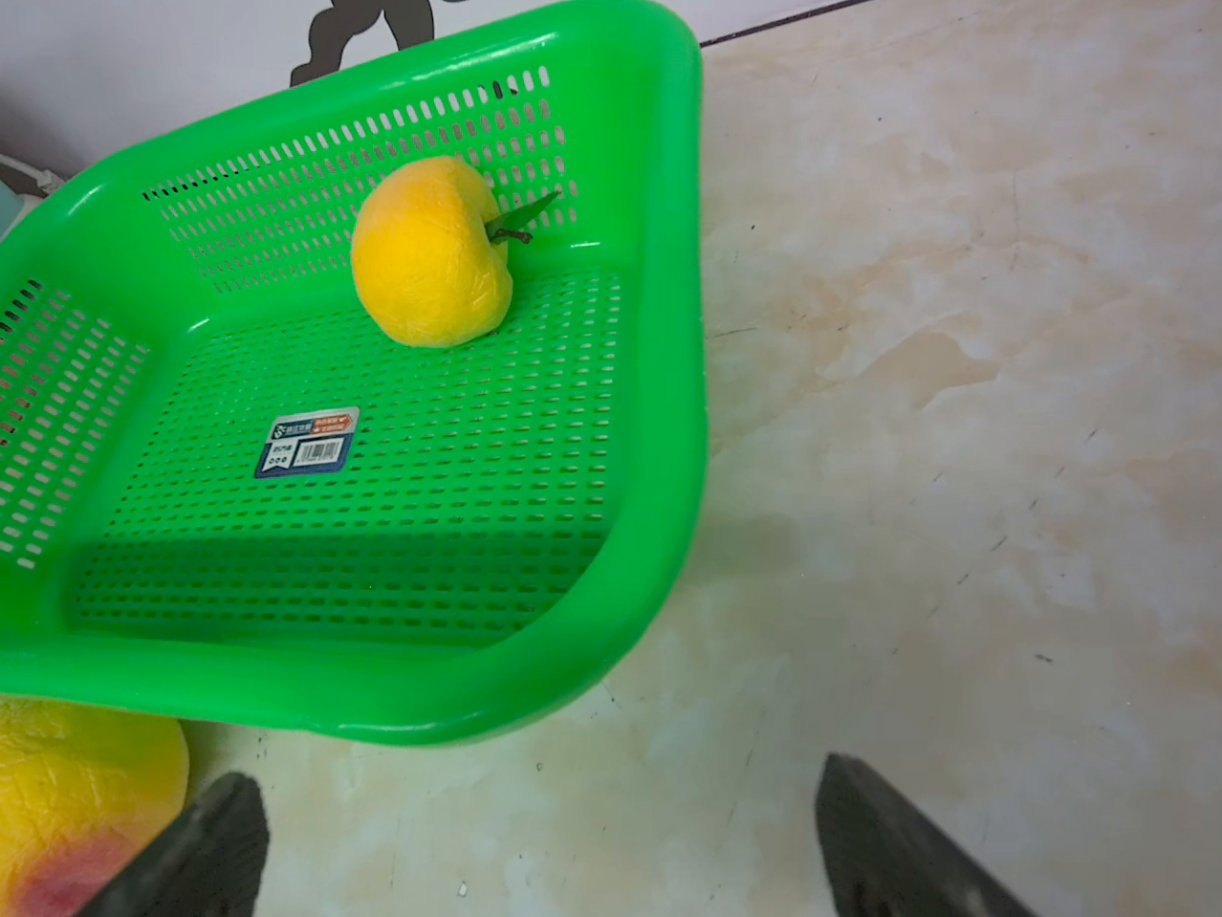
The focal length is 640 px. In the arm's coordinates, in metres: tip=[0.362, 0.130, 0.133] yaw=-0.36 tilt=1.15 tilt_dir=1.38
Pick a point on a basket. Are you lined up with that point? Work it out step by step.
Basket: at (40, 538)
Spot straight below the gripper: (686, 886)
Error right in the image ≈ -0.310 m
Error up in the image ≈ 0.144 m
Image right, in the arm's axes = (cos(yaw), sin(yaw)) = (cos(-0.36), sin(-0.36)) = (0.936, -0.352)
Image up, in the arm's axes = (-sin(yaw), cos(yaw)) = (0.352, 0.936)
Move = error right * image right + error up * image up = -0.310 * (0.936, -0.352) + 0.144 * (0.352, 0.936) = (-0.239, 0.244) m
Target = tip + move = (0.362, 0.130) + (-0.239, 0.244) = (0.123, 0.374) m
Length of the move = sqrt((-0.239)^2 + 0.244^2) = 0.342 m
Lined up (within 0.02 m)? 0.342 >= 0.02, so no
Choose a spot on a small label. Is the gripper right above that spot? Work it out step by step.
Small label: at (308, 439)
Spot straight below the gripper: (686, 886)
Error right in the image ≈ -0.165 m
Error up in the image ≈ 0.179 m
Image right, in the arm's axes = (cos(yaw), sin(yaw)) = (cos(-0.36), sin(-0.36)) = (0.936, -0.352)
Image up, in the arm's axes = (-sin(yaw), cos(yaw)) = (0.352, 0.936)
Move = error right * image right + error up * image up = -0.165 * (0.936, -0.352) + 0.179 * (0.352, 0.936) = (-0.091, 0.226) m
Target = tip + move = (0.362, 0.130) + (-0.091, 0.226) = (0.271, 0.356) m
Length of the move = sqrt((-0.091)^2 + 0.226^2) = 0.244 m
Lined up (within 0.02 m)? 0.244 >= 0.02, so no
